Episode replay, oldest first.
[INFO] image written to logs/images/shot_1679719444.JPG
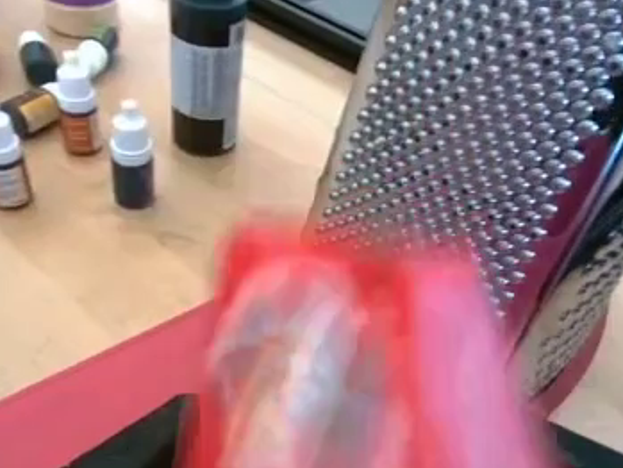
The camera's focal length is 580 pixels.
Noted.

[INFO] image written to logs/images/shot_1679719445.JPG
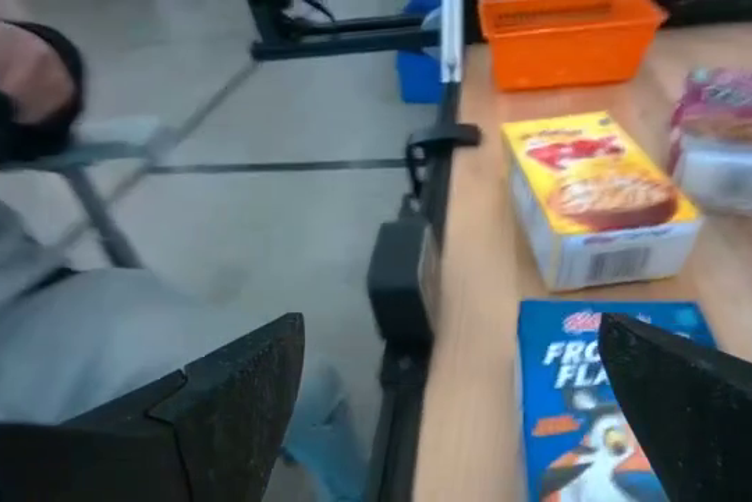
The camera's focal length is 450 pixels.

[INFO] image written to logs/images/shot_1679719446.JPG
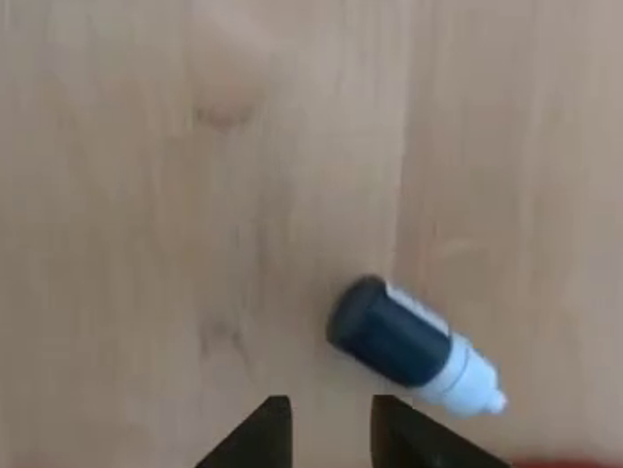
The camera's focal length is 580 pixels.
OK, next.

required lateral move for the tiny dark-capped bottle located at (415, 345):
Right
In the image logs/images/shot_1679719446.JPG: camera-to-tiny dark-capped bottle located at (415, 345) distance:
5.0 inches
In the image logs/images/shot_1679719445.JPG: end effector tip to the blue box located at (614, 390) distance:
1.5 inches
